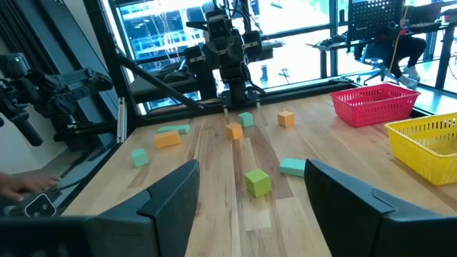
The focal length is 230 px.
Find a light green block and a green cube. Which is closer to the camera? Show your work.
Light green block: pixel (186, 128), depth ≈ 66.7 cm
Green cube: pixel (255, 177), depth ≈ 36.5 cm
Comparison: 36.5 < 66.7
Closer: green cube
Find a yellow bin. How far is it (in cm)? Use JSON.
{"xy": [423, 136], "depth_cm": 39.4}
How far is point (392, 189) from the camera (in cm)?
33.0
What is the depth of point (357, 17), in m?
2.21
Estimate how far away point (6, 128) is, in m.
1.24
